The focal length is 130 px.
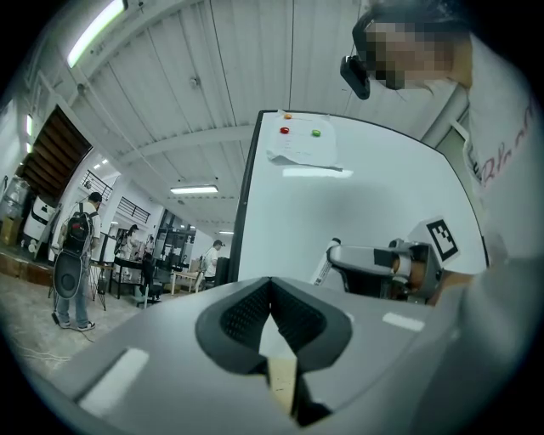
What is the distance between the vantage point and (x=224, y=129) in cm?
144.0

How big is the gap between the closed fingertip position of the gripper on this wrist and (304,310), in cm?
4.2

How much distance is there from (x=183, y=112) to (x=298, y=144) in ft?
6.078

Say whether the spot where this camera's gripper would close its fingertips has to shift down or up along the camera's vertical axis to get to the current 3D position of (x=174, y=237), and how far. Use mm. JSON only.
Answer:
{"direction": "down", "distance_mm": 592}

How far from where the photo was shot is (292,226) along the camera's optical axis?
0.782 ft

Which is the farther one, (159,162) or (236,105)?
(159,162)

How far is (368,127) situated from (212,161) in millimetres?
2220

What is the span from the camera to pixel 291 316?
76 millimetres

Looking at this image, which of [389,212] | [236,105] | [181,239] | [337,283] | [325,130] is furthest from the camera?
[181,239]

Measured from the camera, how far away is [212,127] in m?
1.440

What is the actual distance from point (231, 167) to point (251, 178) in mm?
2126

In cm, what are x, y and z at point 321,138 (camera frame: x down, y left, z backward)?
(-23.5, -15.2, -33.8)

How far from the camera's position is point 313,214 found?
245mm

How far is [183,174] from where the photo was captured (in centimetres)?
226.2

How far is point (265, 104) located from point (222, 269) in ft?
5.546

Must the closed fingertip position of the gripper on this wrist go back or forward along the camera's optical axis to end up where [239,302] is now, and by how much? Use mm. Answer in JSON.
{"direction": "back", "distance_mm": 37}

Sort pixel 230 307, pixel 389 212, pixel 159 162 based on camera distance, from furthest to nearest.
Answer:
pixel 159 162, pixel 389 212, pixel 230 307

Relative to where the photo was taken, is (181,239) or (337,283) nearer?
(337,283)

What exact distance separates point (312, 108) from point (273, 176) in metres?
1.545

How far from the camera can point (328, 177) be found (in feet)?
0.915

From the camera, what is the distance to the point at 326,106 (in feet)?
3.734

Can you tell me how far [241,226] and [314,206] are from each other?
149 mm

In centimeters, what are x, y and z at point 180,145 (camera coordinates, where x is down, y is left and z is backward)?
(-101.1, 128.6, -146.1)

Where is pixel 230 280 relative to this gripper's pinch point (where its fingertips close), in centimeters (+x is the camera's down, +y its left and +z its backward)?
(5.6, 7.7, -9.0)

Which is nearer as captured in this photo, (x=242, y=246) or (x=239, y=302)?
(x=239, y=302)

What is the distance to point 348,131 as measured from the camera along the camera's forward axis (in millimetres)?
358

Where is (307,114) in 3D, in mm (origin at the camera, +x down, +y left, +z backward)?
(-394, -138, -405)
